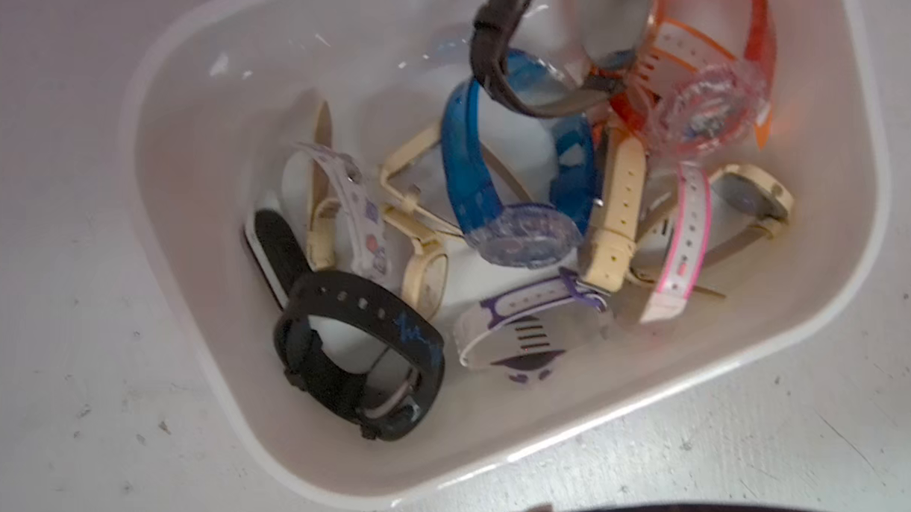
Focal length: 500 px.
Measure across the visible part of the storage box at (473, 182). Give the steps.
Real size ≈ 24.7 cm
Opposite edges: (174, 308), (861, 21)
Apparent size = √((861 − 174)² + (308 − 21)²) = 745 px
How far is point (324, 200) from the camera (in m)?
0.210
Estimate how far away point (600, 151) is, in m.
0.208
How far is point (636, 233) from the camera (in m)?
0.205
